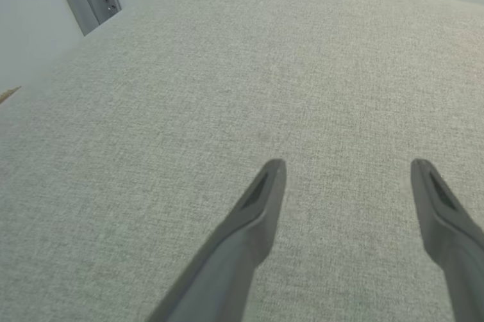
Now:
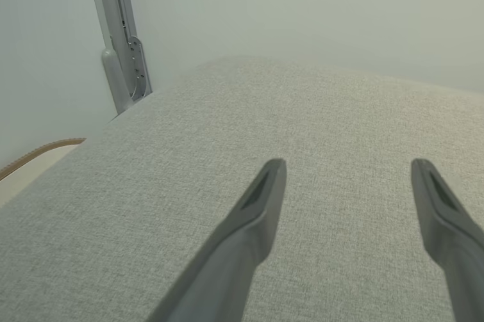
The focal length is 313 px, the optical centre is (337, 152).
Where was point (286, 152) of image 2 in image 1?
[267, 82]
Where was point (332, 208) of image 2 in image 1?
[326, 150]
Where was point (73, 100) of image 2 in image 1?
[34, 38]
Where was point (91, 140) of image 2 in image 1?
[32, 79]
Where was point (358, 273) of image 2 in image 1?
[360, 229]
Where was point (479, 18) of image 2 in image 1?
out of view
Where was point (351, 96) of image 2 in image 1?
[348, 11]
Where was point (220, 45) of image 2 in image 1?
out of view
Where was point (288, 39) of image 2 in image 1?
out of view
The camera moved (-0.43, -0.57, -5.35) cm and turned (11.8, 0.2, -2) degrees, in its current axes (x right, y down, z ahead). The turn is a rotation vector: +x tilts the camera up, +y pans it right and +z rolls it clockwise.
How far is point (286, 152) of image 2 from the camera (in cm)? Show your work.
In image 1: (267, 82)
Lens distortion: small
Without the rotation = (267, 82) rotated by (-11.8, -0.2, 2) degrees = (269, 145)
Parallax in x = 269 - 286 = -17 px
Pixels from centre = 269 - 337 = -68 px
Depth = (focal length * move right - pixels from centre * move ahead) / parallax = (313 * (-0.43) - (-68) * (-5.35)) / (-17) = (-134.59 - 363.8) / (-17) = -498.39 / (-17) = 29.3 cm
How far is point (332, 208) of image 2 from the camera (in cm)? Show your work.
In image 1: (326, 150)
Lens distortion: small
Without the rotation = (326, 150) rotated by (-11.8, -0.2, 2) degrees = (324, 215)
Parallax in x = 324 - 332 = -8 px, too small to triangulate
Estimated depth: about 25.1 cm
